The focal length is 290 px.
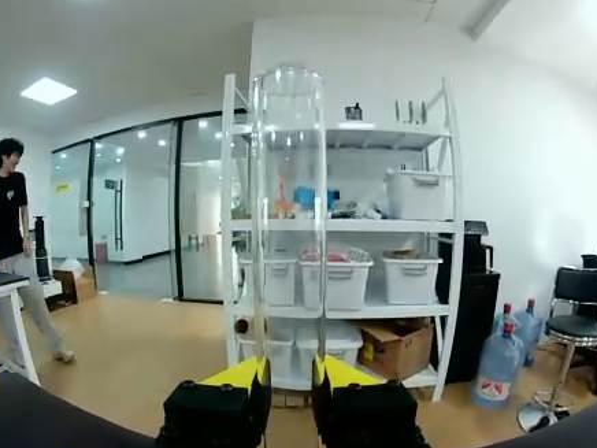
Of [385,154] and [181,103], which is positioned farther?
[181,103]

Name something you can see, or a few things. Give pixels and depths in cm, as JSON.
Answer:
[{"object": "test tube", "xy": [290, 208], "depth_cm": 9.8}]

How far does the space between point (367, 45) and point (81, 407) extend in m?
2.937

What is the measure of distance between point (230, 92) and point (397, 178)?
3.101 feet

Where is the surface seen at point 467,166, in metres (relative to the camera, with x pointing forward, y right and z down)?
(1.680, 1.124, -0.411)

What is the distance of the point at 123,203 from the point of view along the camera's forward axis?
3660mm

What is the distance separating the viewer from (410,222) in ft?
4.110

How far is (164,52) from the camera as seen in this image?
2185mm

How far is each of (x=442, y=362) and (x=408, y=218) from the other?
0.800 metres

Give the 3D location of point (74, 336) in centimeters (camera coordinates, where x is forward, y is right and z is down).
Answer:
(195.2, -210.7, 98.3)

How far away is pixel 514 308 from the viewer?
5.413 ft

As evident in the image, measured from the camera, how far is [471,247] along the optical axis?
5.061ft

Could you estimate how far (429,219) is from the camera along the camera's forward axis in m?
1.276

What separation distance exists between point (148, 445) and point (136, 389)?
1.644 m

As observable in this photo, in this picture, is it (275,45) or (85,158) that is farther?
(85,158)

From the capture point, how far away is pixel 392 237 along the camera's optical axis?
174.8 centimetres

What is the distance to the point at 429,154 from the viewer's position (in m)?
1.685

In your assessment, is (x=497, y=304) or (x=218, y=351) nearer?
(x=497, y=304)
